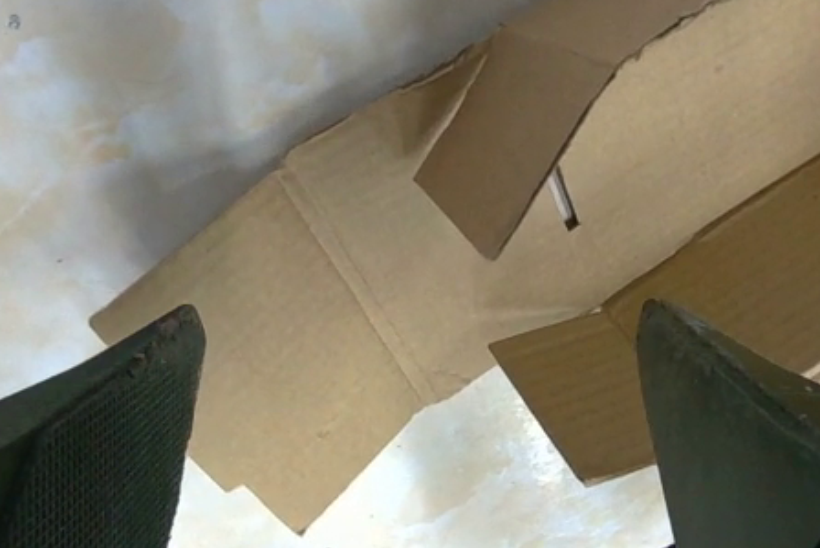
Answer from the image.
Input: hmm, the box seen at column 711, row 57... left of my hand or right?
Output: Right
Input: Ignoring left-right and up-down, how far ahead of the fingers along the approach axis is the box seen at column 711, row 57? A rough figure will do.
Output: 3 in
